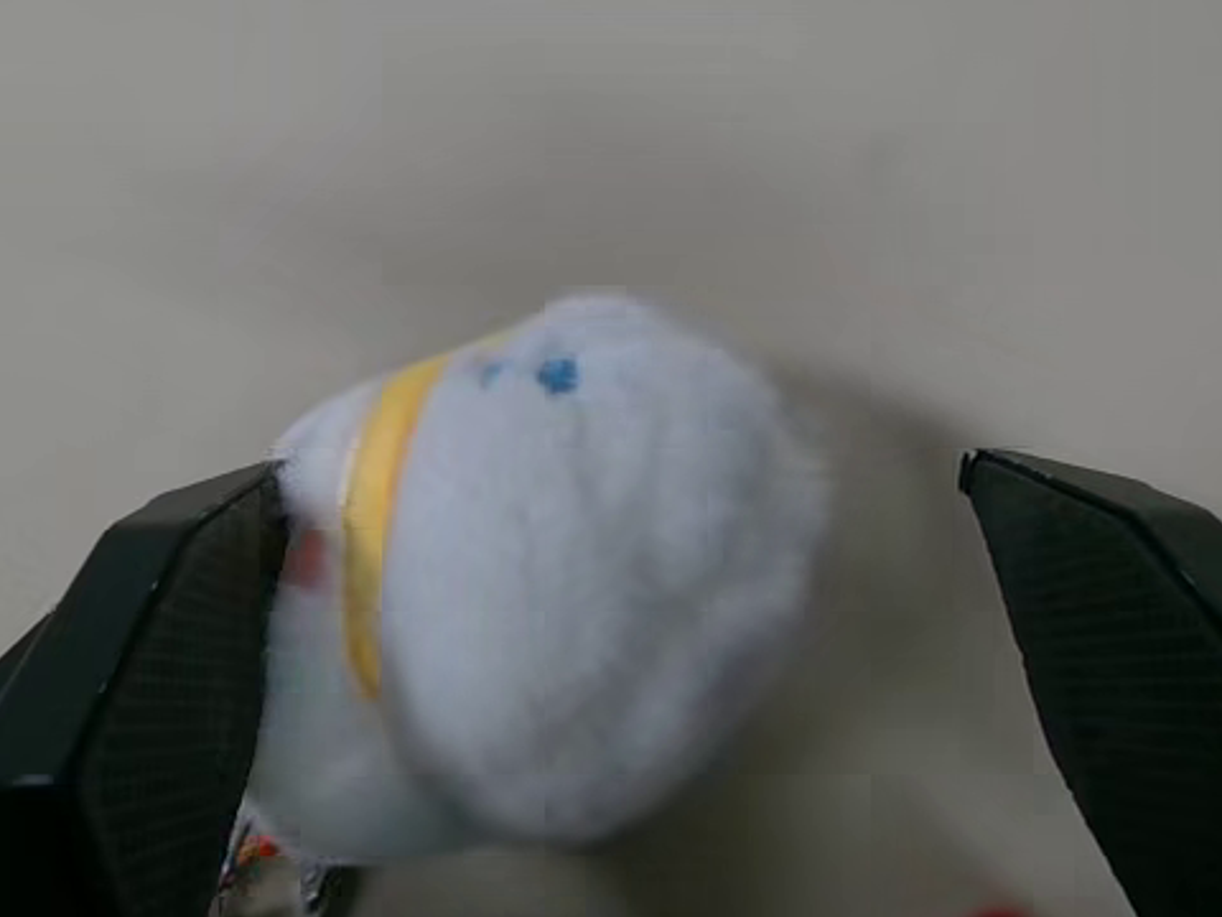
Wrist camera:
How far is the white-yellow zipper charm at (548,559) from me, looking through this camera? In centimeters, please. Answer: 8.9
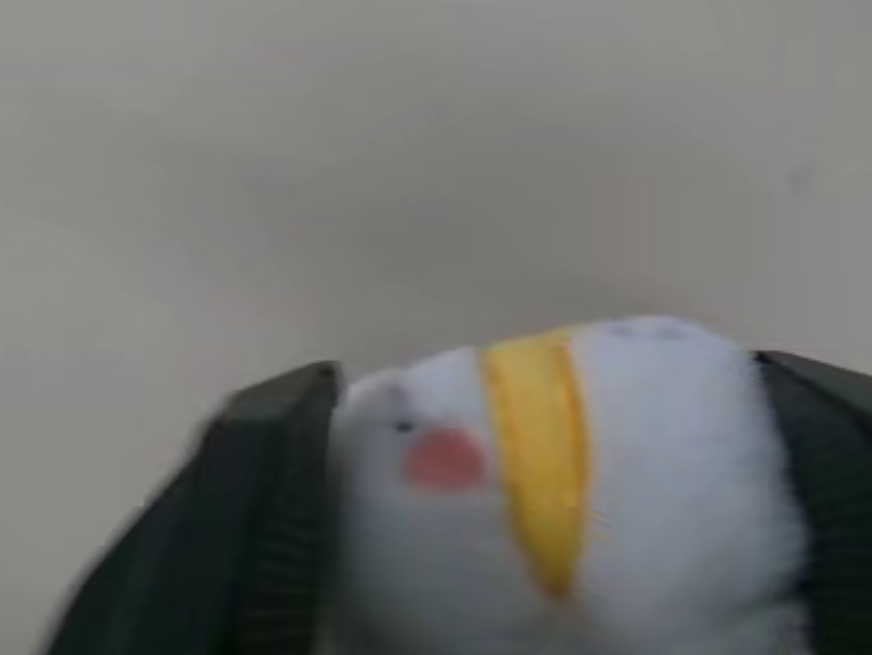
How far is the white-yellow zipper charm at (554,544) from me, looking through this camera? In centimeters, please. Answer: 8.2
